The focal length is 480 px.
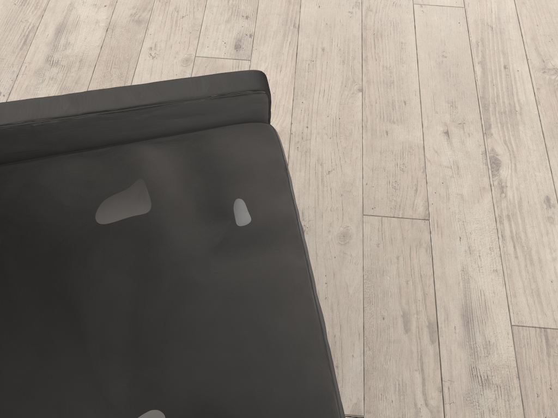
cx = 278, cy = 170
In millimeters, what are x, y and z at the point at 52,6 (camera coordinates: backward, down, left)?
(-1991, -677, 938)

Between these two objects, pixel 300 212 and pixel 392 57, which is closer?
pixel 300 212

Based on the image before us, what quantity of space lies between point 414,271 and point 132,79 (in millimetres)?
1222

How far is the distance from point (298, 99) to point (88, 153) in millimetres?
878

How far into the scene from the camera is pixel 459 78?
1.85m

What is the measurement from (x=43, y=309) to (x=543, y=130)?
1680 mm

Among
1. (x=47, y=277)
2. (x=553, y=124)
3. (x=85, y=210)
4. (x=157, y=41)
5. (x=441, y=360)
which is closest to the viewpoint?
(x=47, y=277)

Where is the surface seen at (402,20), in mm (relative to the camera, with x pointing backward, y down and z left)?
(-1988, -618, -509)

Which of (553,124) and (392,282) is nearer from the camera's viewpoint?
(392,282)

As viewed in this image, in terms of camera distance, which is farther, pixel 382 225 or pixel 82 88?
pixel 82 88

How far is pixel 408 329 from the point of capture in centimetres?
141

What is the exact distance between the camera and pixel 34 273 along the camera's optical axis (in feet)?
3.13

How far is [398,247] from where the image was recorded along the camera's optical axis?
1525mm

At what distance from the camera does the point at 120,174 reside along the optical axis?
105cm

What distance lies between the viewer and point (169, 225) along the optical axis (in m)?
0.99

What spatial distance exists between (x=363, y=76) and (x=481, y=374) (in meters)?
1.09

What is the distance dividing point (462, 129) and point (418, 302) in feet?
2.18

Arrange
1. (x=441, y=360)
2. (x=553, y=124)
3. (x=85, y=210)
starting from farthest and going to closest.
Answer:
(x=553, y=124), (x=441, y=360), (x=85, y=210)

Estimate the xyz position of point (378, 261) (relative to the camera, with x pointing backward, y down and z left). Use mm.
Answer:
(-1502, 284, -310)

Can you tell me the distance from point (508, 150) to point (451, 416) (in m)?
0.91

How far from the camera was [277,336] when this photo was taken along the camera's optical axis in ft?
2.92

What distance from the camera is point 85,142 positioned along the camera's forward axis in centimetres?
112

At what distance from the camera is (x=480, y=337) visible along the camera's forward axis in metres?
1.40
